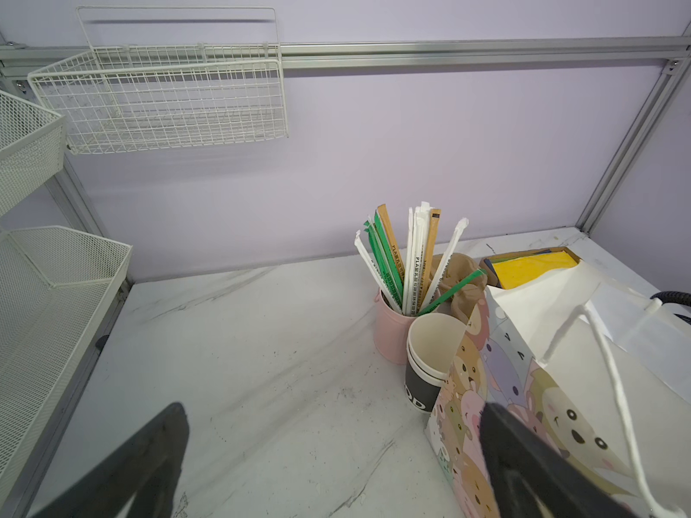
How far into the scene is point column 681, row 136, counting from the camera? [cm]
Maybe 62.2 centimeters.
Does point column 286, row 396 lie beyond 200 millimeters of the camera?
Yes.
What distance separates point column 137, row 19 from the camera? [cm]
The depth is 39.7 centimeters.
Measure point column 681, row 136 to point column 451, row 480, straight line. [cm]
approx 79.8 centimeters
